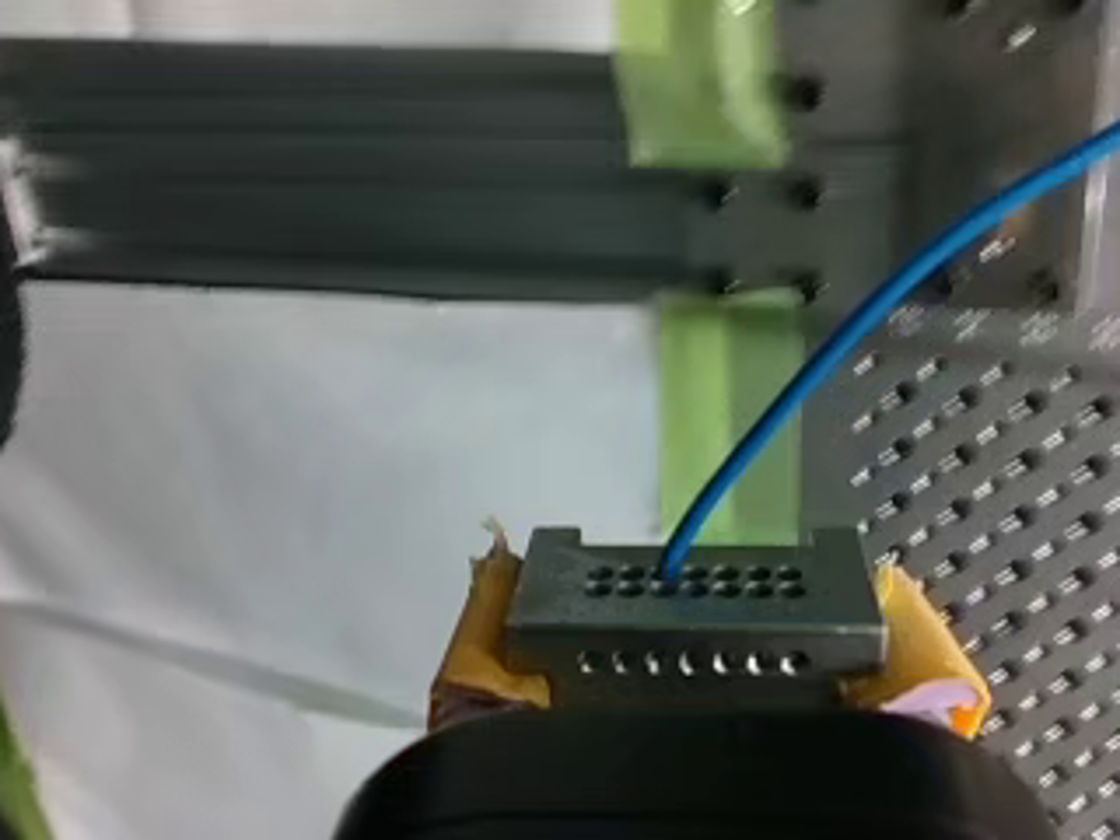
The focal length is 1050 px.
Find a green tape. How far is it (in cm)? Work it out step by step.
Pixel: (698, 50)
Endpoints: (621, 84), (775, 84)
Size in the image = 775 − 621 = 154 px
True size ≈ 4.8 cm
Distance from the camera = focal length × true size / size in the image = 1050 × 4.8 / 154 = 32.7 cm
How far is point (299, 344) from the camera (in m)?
0.41
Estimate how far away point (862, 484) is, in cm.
35.9
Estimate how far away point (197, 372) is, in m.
0.43
